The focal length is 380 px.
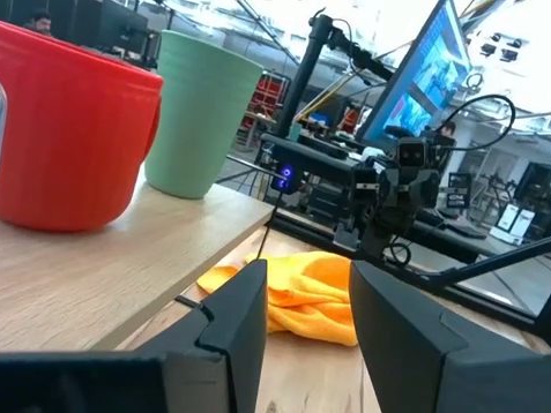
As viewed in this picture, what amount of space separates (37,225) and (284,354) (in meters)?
0.249

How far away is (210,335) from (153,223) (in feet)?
0.665

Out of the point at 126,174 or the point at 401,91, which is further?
the point at 401,91

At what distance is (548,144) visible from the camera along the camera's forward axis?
4.352m

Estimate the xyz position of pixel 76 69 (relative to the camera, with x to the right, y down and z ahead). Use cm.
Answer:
(-8.7, -6.0, 16.3)

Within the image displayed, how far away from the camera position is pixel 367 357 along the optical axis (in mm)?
90

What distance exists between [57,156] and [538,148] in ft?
17.520

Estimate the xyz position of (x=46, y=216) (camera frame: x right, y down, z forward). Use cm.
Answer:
(-11.5, 0.5, 18.7)

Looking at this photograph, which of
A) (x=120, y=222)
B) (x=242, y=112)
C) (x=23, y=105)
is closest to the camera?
(x=23, y=105)

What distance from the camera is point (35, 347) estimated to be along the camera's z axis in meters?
0.121

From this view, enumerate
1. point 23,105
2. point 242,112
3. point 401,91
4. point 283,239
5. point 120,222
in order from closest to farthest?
point 23,105 → point 120,222 → point 242,112 → point 283,239 → point 401,91

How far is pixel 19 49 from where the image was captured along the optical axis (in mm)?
158

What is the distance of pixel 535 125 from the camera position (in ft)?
14.792

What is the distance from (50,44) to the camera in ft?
0.519

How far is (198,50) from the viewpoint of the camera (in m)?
0.270

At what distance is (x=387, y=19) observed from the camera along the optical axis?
391.0 cm

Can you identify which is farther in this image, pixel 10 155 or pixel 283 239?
pixel 283 239

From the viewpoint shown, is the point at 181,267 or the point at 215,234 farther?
the point at 215,234

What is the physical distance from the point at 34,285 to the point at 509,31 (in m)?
5.439

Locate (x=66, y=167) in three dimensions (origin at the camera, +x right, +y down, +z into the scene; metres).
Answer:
(-0.101, -0.019, 0.180)

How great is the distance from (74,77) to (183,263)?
0.347 feet

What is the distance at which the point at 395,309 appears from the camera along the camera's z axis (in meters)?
0.074

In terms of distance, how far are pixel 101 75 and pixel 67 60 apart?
0.014 metres
